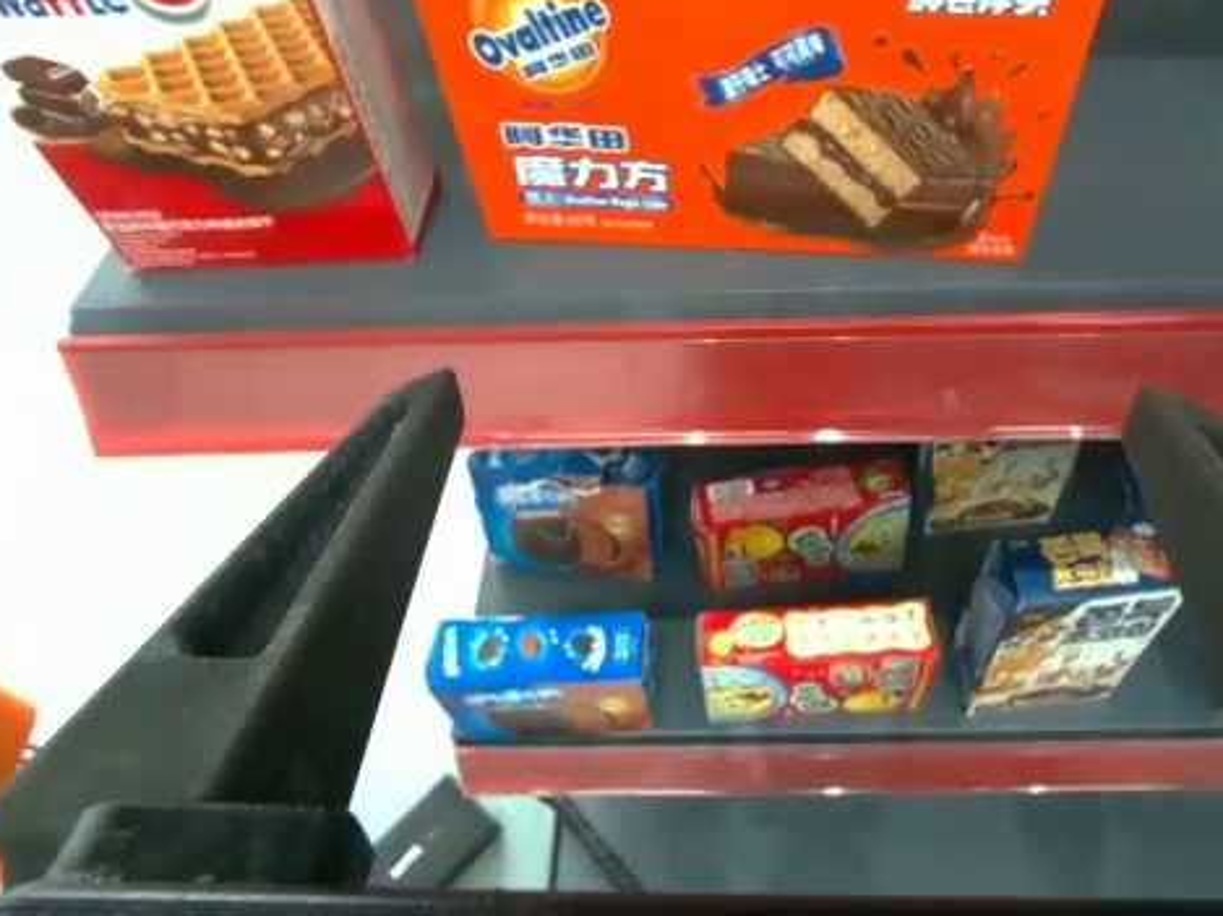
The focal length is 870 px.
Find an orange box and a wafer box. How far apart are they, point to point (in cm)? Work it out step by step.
Orange box: at (762, 110), depth ≈ 20.6 cm
Wafer box: at (207, 90), depth ≈ 20.7 cm
Gap across the image ≈ 13.4 cm
Depth gap = 20.7 - 20.6 = 0.1 cm
Straight-line distance = sqrt(gap across the image^2 + depth gap^2) = sqrt(13.4^2 + 0.1^2) = 13.4 cm
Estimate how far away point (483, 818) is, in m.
0.96
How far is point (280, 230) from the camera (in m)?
0.24
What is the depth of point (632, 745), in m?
0.57
